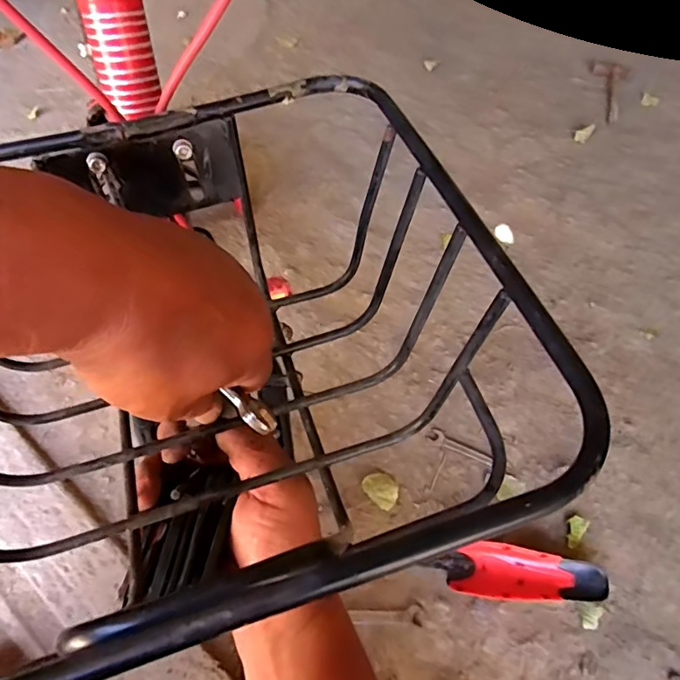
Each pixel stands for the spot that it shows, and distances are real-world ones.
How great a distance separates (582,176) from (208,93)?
103.6cm

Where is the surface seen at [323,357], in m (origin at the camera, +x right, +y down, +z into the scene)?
(-0.032, 0.035, 1.048)

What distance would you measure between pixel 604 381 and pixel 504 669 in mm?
539

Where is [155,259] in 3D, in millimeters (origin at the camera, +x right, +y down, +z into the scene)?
(-64, -28, 184)

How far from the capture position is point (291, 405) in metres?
0.292

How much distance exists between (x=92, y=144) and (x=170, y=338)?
5.32 inches

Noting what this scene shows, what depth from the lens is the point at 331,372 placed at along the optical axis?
1.044 metres

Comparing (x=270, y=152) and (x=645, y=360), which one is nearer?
(x=645, y=360)

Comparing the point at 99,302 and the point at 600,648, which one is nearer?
the point at 99,302

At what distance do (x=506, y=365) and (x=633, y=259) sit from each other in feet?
1.601

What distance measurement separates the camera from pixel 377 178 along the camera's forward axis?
0.286 m

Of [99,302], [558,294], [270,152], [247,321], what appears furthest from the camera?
[270,152]

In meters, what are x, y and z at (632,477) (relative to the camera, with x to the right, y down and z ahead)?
(0.504, 0.237, 0.921)

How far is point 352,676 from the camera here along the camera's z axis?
0.280 m

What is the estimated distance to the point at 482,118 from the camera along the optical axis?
150.3cm

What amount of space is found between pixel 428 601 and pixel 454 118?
1240mm

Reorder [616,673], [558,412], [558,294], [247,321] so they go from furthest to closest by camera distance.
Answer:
[558,294] > [558,412] > [616,673] > [247,321]

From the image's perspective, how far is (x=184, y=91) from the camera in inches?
60.34

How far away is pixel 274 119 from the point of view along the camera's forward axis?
1.458m

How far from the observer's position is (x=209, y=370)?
0.715 ft

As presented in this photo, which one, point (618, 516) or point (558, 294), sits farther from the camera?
point (558, 294)

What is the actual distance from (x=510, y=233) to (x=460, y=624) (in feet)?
2.866

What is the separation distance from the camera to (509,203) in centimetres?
132.7
